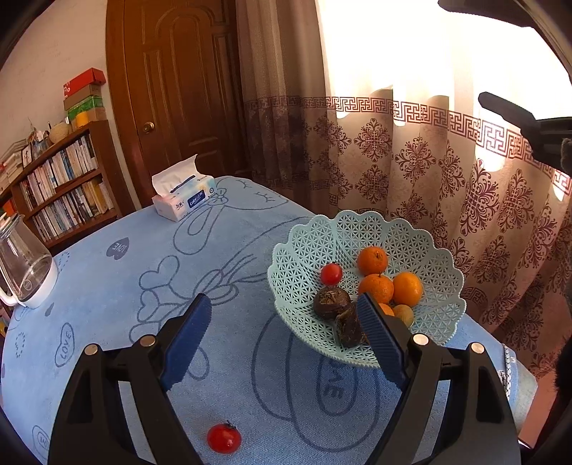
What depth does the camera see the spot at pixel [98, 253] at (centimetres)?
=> It's roughly 34.6 cm from the lens.
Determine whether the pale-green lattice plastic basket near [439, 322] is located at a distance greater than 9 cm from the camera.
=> yes
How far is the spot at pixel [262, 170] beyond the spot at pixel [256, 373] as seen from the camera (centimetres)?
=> 91.6 cm behind.
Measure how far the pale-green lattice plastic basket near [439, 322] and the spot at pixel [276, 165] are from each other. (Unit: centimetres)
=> Approximately 96.1 cm.
